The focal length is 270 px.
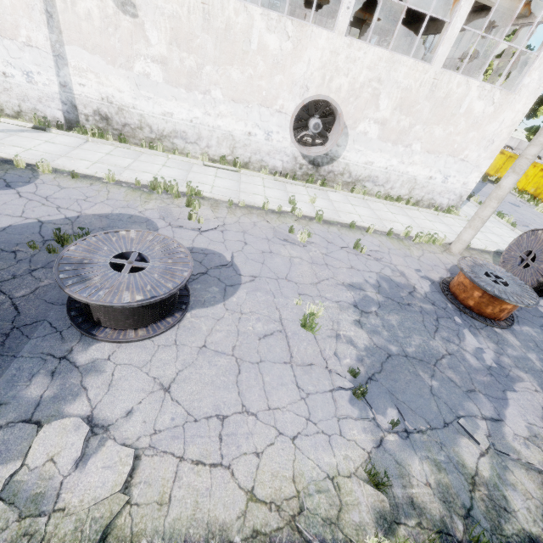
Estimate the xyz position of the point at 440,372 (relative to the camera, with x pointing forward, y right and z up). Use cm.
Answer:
(555, 346, -207)

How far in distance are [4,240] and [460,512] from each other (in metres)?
9.13

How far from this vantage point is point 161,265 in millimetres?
4801

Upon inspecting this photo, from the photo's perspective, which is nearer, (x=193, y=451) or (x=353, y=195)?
(x=193, y=451)

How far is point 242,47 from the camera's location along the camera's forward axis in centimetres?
980

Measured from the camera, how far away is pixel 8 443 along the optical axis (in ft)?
10.2

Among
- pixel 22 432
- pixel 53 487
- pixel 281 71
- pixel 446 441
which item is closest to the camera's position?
pixel 53 487

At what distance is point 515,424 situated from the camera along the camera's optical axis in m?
4.99

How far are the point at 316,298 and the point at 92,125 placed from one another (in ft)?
37.3

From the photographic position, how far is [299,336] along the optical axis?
5.38 metres

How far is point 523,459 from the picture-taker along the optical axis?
443 centimetres

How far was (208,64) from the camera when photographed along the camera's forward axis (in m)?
10.0

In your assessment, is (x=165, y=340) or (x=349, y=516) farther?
(x=165, y=340)

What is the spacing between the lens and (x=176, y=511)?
3029 mm

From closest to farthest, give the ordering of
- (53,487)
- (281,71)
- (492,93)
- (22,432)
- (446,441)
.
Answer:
(53,487) < (22,432) < (446,441) < (281,71) < (492,93)

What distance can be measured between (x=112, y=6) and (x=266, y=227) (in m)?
8.95

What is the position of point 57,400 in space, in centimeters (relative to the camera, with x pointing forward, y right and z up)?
(359, -284, -170)

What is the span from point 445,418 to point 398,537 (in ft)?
7.44

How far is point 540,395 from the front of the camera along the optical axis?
18.7ft

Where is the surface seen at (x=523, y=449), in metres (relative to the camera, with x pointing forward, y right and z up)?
(4.59, 4.26, -3.00)

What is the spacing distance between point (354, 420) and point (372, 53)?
12.3m

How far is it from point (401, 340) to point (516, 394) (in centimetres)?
239

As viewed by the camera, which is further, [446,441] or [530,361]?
[530,361]
